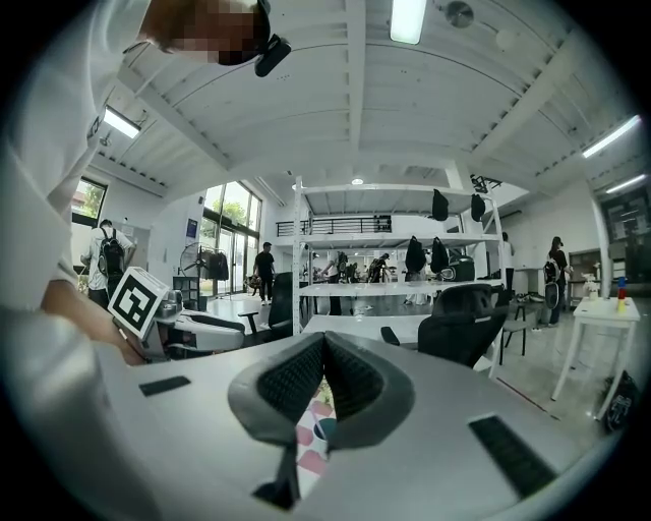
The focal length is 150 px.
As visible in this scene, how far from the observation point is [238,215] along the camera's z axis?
208.42 inches

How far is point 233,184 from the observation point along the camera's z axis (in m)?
4.889

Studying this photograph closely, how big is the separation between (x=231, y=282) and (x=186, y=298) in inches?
86.72

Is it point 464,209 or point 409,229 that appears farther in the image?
point 409,229

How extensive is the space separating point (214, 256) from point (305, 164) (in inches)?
139.60

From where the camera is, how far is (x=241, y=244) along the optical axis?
18.250 feet

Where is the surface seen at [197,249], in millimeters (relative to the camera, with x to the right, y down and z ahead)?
(-3238, -232, 3246)

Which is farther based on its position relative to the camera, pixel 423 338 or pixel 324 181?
pixel 324 181

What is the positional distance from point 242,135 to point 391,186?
1903mm

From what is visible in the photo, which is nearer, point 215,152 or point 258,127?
point 258,127

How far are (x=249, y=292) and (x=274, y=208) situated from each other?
3.789m

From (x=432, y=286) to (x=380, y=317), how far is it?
67.3 cm

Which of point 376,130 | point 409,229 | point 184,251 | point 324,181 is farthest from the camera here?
point 324,181

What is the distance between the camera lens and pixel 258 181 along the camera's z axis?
5367mm

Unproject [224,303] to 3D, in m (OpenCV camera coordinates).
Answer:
(-2.696, 1.199, 3.588)

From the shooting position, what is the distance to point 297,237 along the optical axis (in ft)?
3.826

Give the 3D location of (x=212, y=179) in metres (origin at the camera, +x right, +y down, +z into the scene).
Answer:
(-1.863, -1.308, 2.026)

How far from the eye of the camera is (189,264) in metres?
2.989

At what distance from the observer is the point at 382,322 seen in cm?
138.5

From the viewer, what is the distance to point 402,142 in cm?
163.9

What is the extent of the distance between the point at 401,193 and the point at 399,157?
928mm

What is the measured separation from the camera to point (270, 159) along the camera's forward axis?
1.872 meters

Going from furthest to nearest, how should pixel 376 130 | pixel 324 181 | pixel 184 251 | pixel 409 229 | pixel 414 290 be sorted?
pixel 324 181
pixel 409 229
pixel 184 251
pixel 376 130
pixel 414 290
